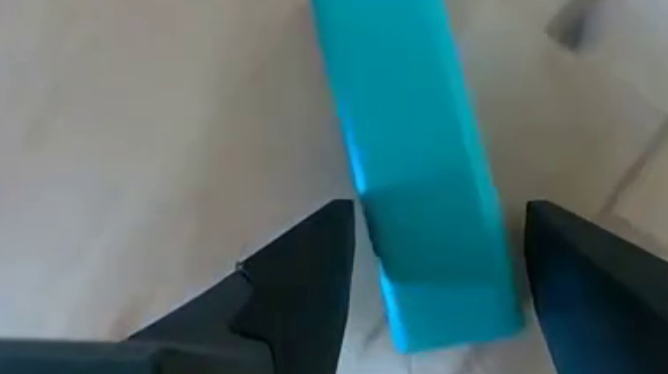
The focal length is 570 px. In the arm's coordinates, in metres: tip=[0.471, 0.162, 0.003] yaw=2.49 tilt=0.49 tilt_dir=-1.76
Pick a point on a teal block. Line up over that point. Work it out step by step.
Teal block: at (406, 124)
Going straight down, the gripper lands at: (435, 228)
Gap right in the picture ≈ -0.003 m
Gap up in the picture ≈ 0.019 m
Picture right, in the arm's axes = (cos(yaw), sin(yaw)) = (cos(2.49), sin(2.49)) = (-0.795, 0.606)
Picture up, in the arm's axes = (-sin(yaw), cos(yaw)) = (-0.606, -0.795)
Move = gap right × picture right + gap up × picture up = -0.003 × (-0.795, 0.606) + 0.019 × (-0.606, -0.795) = (-0.009, -0.017) m
Goal = tip + move = (0.471, 0.162) + (-0.009, -0.017) = (0.462, 0.145) m
Length of the move = √((-0.009)² + (-0.017)²) = 0.019 m
Lined up before the move (within 0.02 m)? 0.019 < 0.02, so yes
